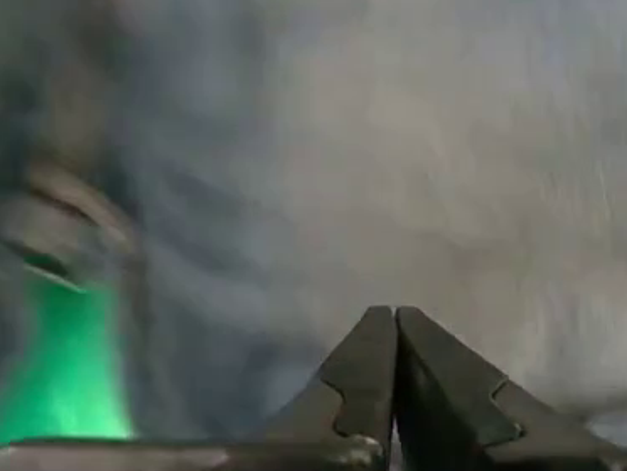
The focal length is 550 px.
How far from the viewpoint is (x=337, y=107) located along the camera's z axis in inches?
7.02

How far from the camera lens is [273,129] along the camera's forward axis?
0.585 ft

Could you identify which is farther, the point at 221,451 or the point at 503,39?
the point at 503,39

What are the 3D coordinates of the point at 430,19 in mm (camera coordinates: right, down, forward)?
(39, -71, 179)

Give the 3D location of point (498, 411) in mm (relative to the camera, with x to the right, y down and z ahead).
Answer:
(22, 21, 64)

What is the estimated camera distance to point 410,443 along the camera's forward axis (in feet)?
0.28

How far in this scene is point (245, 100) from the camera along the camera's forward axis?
0.18 meters

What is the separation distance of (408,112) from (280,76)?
4.3 cm

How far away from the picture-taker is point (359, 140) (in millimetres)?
177

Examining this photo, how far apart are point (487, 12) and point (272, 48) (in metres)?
0.07

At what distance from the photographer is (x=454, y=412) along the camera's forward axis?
64 mm

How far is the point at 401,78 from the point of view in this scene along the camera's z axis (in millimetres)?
178

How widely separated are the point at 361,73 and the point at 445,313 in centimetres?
8.2

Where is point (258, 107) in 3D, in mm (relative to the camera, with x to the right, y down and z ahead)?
(-18, -42, 179)

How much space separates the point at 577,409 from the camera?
16.3 centimetres

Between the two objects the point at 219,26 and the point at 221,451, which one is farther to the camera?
the point at 219,26

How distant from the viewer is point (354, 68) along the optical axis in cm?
17.9

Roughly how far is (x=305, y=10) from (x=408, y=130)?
5.2 centimetres

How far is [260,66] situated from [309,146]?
3.1 cm
